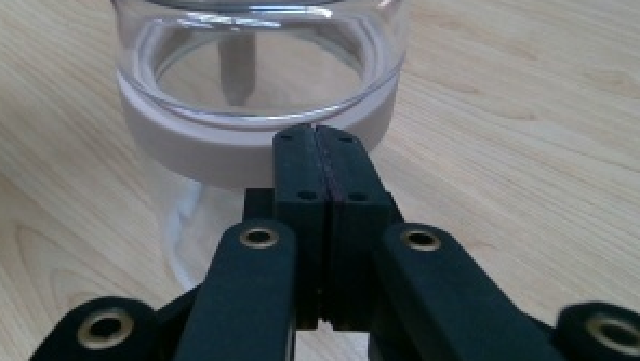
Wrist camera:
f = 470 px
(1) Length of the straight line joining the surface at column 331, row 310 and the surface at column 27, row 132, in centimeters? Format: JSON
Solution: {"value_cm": 21.6}
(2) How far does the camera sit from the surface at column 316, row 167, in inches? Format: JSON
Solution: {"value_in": 3.6}
